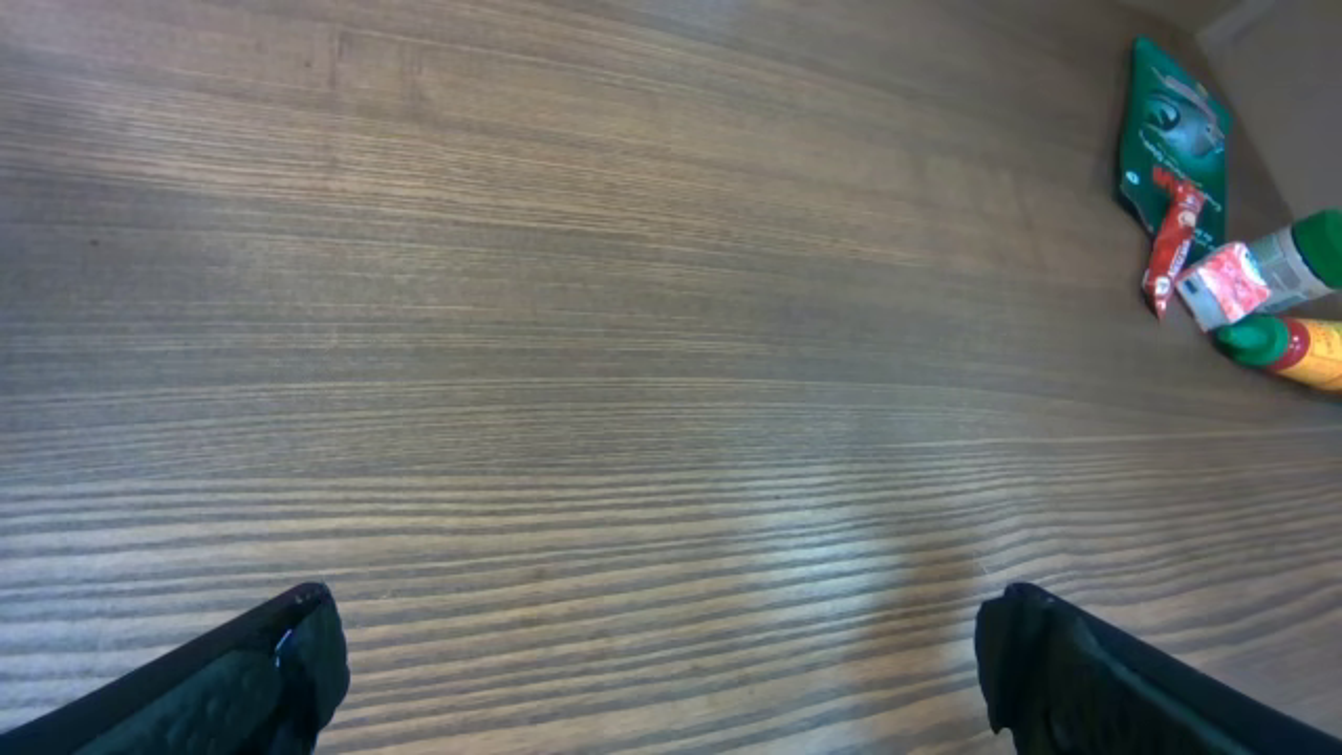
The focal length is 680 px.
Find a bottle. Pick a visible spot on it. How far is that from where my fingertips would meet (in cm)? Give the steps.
Where the fingertips would meet: at (667, 619), depth ≈ 9.5 cm
Bottle: at (1288, 347), depth ≈ 53.0 cm
Forward = object depth - fingertip depth = 53.0 - 9.5 = 43.5 cm
Right of the fingertips ≈ 48.4 cm
Down from the fingertips ≈ -5.8 cm
Distance = sqrt(forward^2 + right^2 + down^2) = sqrt(43.5^2 + 48.4^2 + (-5.8)^2) = 65.3 cm
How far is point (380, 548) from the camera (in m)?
0.253
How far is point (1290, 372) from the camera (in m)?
0.548
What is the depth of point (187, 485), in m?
0.235
